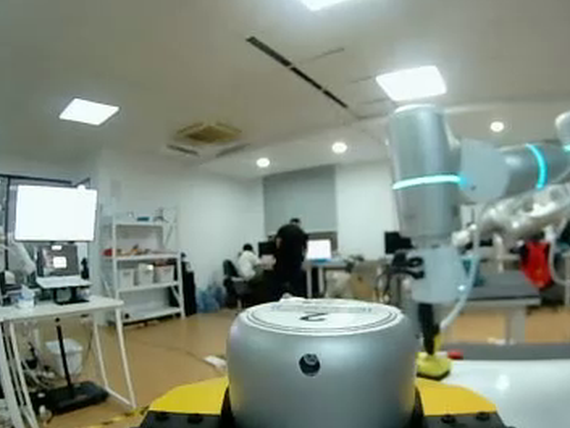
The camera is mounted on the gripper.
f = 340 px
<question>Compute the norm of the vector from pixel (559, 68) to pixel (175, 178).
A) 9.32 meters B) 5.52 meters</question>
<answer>B) 5.52 meters</answer>
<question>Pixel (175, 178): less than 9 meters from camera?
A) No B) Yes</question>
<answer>B) Yes</answer>
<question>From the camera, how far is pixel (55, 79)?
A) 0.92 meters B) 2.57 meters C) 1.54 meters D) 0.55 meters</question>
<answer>B) 2.57 meters</answer>
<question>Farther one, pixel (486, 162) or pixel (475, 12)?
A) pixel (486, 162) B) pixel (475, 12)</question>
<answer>B) pixel (475, 12)</answer>
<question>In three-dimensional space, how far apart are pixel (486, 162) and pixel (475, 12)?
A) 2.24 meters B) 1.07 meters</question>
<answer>A) 2.24 meters</answer>
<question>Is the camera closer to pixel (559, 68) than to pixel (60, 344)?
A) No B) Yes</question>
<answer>A) No</answer>
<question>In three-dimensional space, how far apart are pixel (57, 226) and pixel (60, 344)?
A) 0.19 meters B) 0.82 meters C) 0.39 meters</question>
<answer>B) 0.82 meters</answer>
